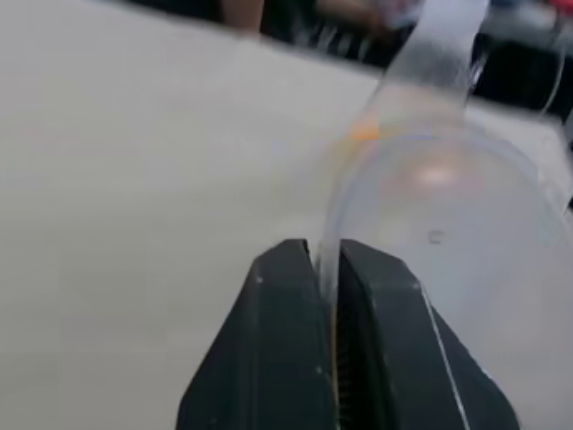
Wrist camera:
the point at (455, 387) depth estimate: 65 mm
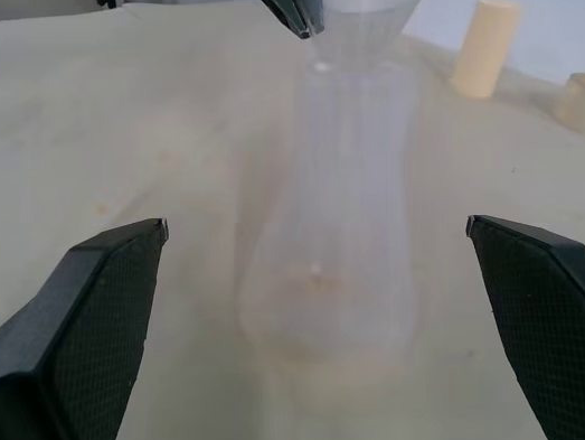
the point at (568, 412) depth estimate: 67 mm
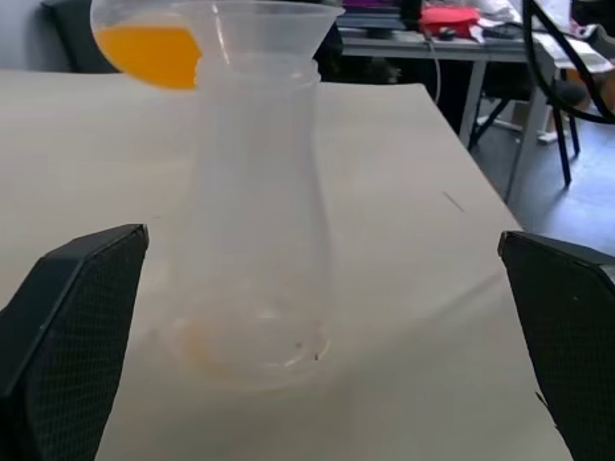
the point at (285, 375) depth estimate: 230 mm
